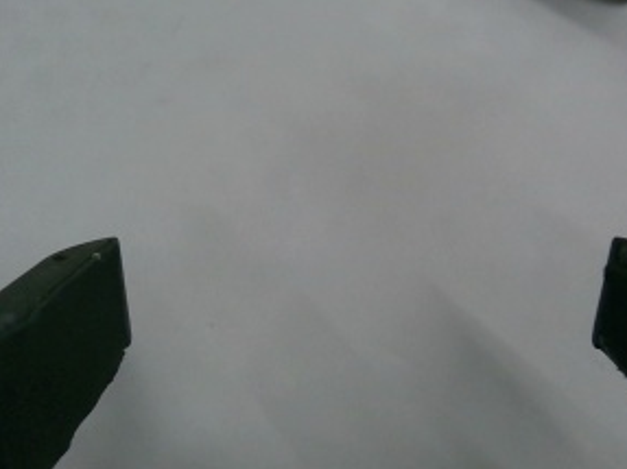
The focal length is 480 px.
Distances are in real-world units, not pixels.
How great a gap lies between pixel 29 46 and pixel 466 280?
0.575 ft

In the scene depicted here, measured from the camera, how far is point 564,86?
16.2cm

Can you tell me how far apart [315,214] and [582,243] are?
0.079 metres

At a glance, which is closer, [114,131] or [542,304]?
[542,304]

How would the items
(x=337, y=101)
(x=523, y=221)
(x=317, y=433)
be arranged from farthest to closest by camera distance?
(x=337, y=101) → (x=523, y=221) → (x=317, y=433)

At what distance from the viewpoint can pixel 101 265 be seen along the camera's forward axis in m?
0.081

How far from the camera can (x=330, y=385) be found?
4.82 inches

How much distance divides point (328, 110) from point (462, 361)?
0.294ft

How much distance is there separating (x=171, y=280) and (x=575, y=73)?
153 mm

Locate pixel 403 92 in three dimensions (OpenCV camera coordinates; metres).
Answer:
(0.031, -0.049, 0.162)

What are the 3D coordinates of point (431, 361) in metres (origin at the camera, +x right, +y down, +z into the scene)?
(0.031, 0.033, 0.125)

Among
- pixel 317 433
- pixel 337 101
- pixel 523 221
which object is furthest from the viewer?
pixel 337 101

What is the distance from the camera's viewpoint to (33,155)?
154 millimetres

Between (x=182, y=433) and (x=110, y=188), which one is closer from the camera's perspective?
(x=182, y=433)

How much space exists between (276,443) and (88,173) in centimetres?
10.0

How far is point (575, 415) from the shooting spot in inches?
4.66

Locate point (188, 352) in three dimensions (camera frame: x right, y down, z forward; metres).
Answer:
(-0.033, 0.031, 0.127)

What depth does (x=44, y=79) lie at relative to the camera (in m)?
0.168

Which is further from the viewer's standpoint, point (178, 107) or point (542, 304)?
point (178, 107)

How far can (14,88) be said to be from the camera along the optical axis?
0.547ft

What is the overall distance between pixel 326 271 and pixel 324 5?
109mm

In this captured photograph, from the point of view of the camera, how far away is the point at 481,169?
14.9 centimetres

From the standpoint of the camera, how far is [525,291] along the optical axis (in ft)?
0.433
